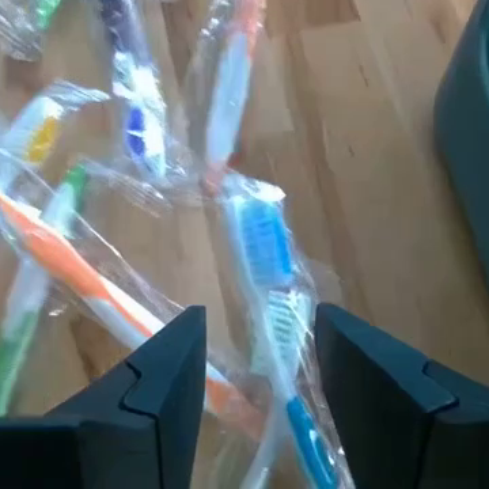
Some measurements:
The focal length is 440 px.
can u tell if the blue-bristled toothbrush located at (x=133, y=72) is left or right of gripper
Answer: left
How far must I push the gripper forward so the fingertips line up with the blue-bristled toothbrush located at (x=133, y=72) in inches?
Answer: 4.0 inches
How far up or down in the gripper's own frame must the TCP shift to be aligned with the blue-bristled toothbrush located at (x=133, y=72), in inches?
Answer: up: 2.3 inches
